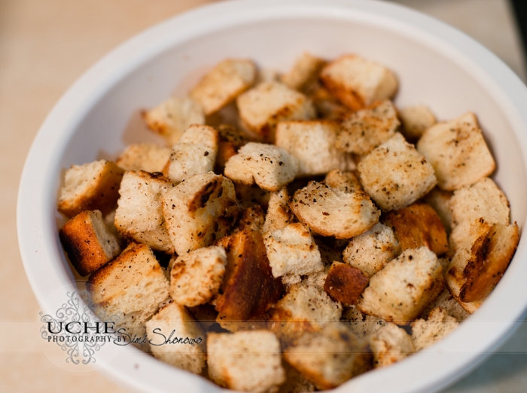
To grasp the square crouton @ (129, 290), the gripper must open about 2.3 cm.
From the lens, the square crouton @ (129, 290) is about 18.6 cm away.
